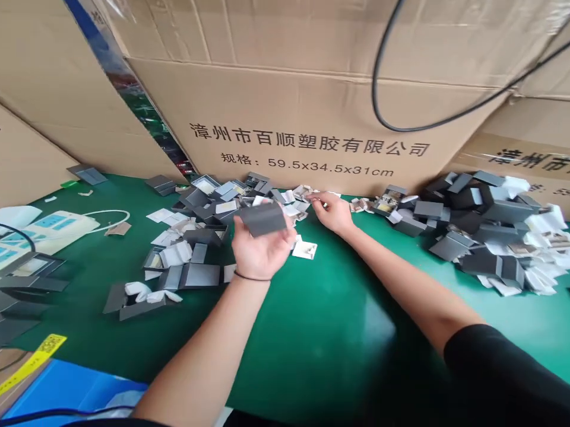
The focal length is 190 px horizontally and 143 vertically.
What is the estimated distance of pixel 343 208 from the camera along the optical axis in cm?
34.9

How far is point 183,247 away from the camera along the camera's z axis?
1.099 feet

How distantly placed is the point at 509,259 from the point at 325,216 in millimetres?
350

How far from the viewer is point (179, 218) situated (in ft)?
1.496

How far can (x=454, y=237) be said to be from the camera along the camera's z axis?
1.062 ft

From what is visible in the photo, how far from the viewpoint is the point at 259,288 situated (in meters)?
0.272

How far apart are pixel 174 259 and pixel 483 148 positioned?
614 millimetres

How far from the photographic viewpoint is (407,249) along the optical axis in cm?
37.8

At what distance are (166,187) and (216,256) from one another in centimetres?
29.3

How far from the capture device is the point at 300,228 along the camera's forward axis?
424 mm

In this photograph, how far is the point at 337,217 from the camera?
0.346 m

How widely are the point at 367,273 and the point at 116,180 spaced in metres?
0.715

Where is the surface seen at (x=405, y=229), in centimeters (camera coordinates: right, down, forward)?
(26.7, 4.8, 38.4)

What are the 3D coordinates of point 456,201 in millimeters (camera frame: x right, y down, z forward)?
(366, -35, 354)

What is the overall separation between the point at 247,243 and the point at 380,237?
0.310m

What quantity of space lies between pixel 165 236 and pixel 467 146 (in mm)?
633

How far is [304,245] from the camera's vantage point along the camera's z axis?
37.2 centimetres

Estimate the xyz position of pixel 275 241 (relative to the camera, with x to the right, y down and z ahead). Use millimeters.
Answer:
(-12, 57, 299)
